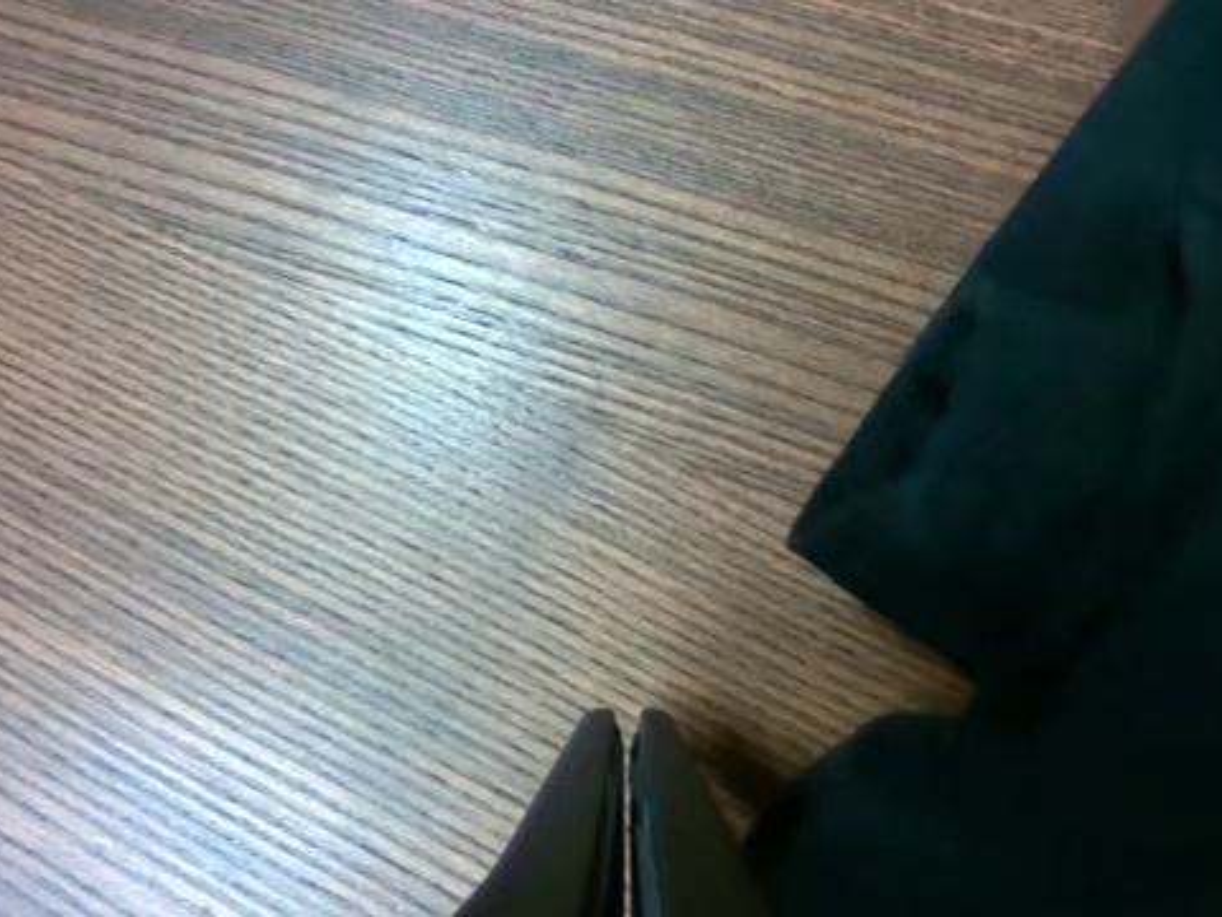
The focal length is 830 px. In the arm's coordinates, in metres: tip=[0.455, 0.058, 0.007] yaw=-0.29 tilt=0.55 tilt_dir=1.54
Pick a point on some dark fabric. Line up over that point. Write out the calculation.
Dark fabric: pixel (1129, 505)
Spot straight below the gripper: (645, 724)
Gap right in the picture ~ 0.060 m
Gap up in the picture ~ 0.029 m
Picture right, in the arm's axes = (cos(yaw), sin(yaw)) = (cos(-0.29), sin(-0.29)) = (0.958, -0.286)
Picture up, in the arm's axes = (-sin(yaw), cos(yaw)) = (0.286, 0.958)
Move = gap right * picture right + gap up * picture up = 0.060 * (0.958, -0.286) + 0.029 * (0.286, 0.958) = (0.066, 0.011) m
Goal = tip + move = (0.455, 0.058) + (0.066, 0.011) = (0.521, 0.069) m
Distance to move = sqrt(0.066**2 + 0.011**2) = 0.067 m
Lined up before the move (within 0.02 m)? 0.067 >= 0.02, so no
